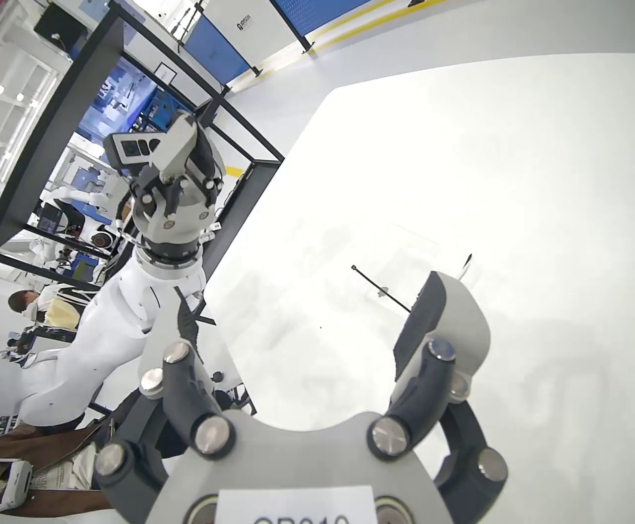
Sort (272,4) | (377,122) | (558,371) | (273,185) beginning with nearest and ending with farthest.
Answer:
1. (558,371)
2. (377,122)
3. (273,185)
4. (272,4)

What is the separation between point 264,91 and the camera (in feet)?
7.916

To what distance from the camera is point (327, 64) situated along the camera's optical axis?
1790 millimetres

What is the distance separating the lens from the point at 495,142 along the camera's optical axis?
0.262 meters

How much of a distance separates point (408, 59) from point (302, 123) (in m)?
0.747

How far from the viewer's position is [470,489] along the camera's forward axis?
0.191 ft

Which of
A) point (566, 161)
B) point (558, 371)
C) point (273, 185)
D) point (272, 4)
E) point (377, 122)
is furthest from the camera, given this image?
point (272, 4)

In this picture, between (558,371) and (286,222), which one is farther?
(286,222)

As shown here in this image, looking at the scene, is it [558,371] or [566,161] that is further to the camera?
[566,161]

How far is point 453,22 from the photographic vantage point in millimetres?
1154

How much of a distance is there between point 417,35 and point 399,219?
66.13 inches

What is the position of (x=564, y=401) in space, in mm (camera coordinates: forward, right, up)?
(159, 186, -99)

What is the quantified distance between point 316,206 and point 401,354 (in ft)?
1.156

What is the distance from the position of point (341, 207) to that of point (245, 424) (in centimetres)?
34.8

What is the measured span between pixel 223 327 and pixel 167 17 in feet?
14.561

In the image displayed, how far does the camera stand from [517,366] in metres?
0.186

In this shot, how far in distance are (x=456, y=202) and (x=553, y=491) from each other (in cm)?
25.7

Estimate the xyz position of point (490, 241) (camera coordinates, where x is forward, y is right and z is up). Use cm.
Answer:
(23.1, 18.0, 2.1)

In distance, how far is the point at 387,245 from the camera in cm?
30.4

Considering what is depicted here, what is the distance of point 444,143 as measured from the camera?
30.4 cm

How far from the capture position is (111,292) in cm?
30.3

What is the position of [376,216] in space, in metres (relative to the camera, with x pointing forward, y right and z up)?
(0.332, 0.093, 0.064)

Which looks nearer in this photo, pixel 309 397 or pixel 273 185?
pixel 309 397
